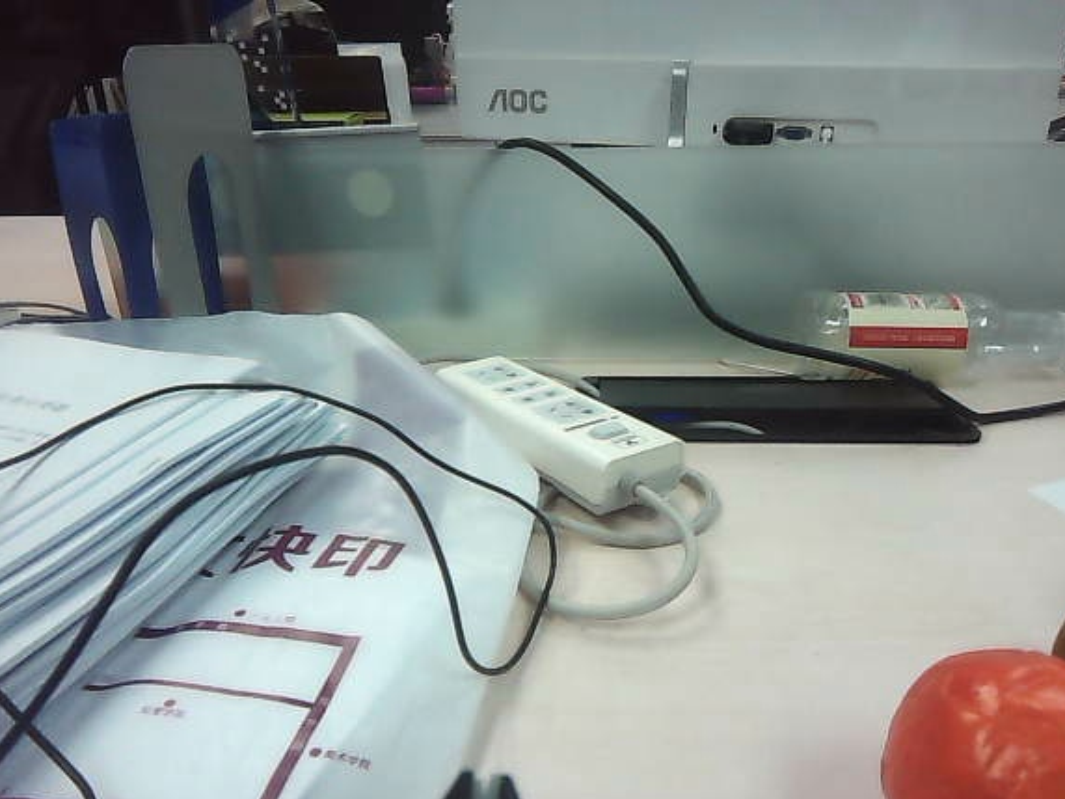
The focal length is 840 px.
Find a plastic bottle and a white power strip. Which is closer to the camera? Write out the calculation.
Plastic bottle: pixel (930, 334), depth ≈ 59.9 cm
White power strip: pixel (594, 451), depth ≈ 44.6 cm
Compare the depths: 44.6 < 59.9
Closer: white power strip
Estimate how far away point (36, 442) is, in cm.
37.7
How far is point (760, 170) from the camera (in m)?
0.615
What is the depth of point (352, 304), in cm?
68.0
